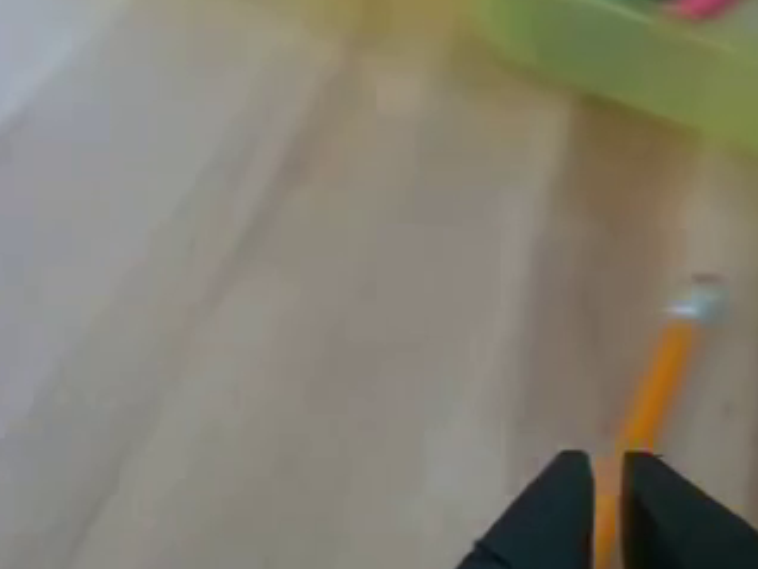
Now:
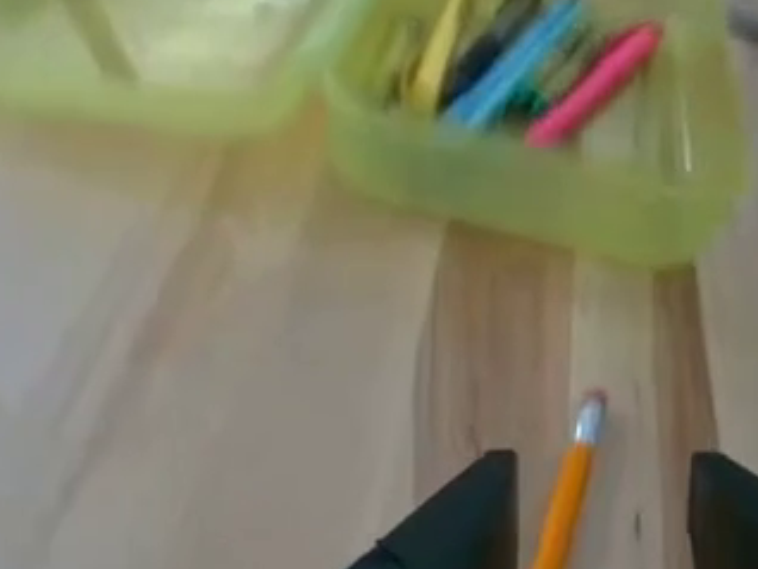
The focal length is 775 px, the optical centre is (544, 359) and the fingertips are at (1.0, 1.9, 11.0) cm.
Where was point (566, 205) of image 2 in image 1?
[700, 89]
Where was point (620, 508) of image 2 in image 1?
[711, 396]
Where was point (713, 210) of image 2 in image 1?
out of view
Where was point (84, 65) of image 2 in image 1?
out of view
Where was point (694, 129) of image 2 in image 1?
out of view
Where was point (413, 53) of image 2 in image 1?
out of view
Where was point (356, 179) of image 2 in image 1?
[494, 36]
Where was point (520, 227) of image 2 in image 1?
[651, 106]
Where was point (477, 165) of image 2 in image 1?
[620, 33]
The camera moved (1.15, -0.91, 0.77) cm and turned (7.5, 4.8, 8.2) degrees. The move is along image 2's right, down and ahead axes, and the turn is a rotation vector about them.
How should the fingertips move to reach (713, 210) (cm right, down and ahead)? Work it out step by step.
Same point in image 1: out of view, so can't triangulate
Depth ≈ 25.0 cm
Right of the camera = (x − centre x) × depth ÷ focal length = (713 − 544) × 25.0 ÷ 775 = 5.5 cm
Down from the camera = (y − centre y) × depth ÷ focal length = (210 − 359) × 25.0 ÷ 775 = -4.8 cm
Offset = (right, down, depth) − fingertips = (5.5, -4.8, 25.0) − (1.0, 1.9, 11.0) = (4.5, -6.7, 14.0) cm
Between the fingers? no
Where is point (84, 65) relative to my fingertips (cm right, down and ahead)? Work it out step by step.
Same point in image 1: out of view, so can't triangulate
Depth ≈ 26.9 cm
Right of the camera ≈ -16.2 cm
Down from the camera ≈ -10.3 cm
Offset = (right, down, depth) − fingertips = (-16.2, -10.3, 26.9) − (1.0, 1.9, 11.0) = (-17.2, -12.2, 15.9) cm
Between the fingers? no
